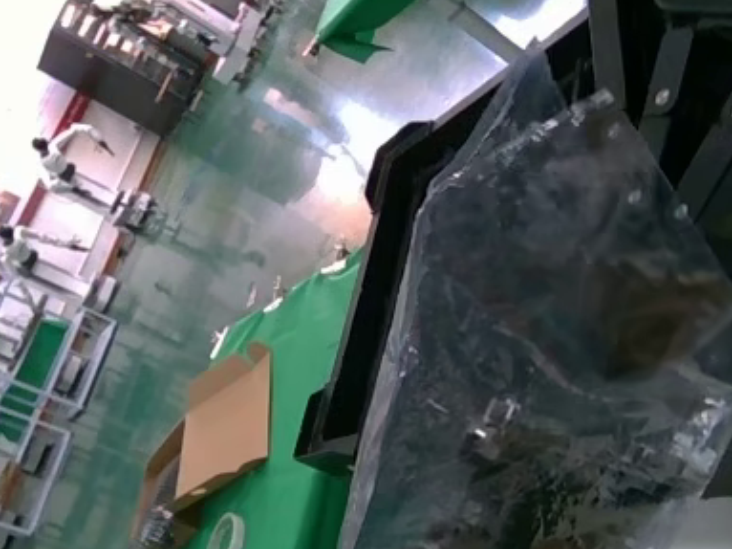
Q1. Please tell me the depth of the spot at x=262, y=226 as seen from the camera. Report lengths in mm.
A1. Depth: 4385 mm.

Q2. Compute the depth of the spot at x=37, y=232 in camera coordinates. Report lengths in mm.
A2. The depth is 7549 mm.

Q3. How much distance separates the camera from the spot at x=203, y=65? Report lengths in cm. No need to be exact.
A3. Maybe 768 cm.

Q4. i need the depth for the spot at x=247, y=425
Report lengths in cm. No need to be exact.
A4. I'd estimate 116 cm.

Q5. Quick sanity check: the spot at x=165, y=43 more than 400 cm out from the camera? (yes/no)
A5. yes

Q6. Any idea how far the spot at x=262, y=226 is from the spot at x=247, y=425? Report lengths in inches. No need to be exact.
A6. About 129 in apart.

